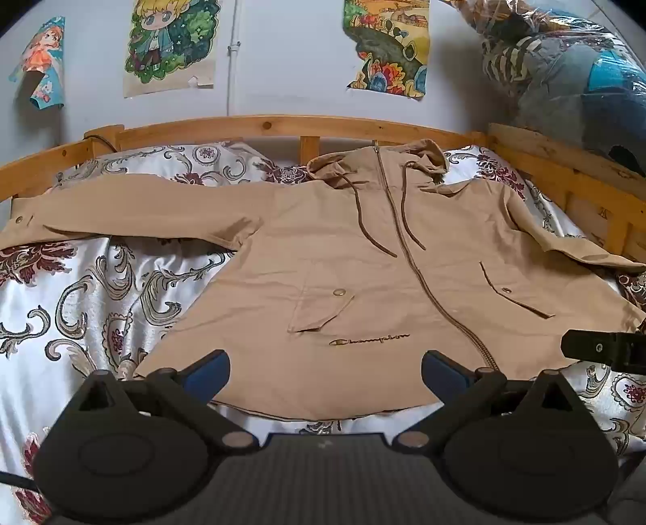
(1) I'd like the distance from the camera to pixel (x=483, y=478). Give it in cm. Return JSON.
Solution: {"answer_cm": 4.3}
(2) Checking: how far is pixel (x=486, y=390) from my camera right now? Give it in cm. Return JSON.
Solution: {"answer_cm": 7.6}
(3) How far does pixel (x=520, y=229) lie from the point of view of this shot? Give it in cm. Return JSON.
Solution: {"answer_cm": 46.4}
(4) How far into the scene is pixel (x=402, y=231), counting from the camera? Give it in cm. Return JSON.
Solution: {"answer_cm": 50.9}
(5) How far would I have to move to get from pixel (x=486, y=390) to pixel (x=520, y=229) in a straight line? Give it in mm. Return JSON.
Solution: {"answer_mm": 510}
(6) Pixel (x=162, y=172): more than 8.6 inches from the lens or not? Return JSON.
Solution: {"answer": true}
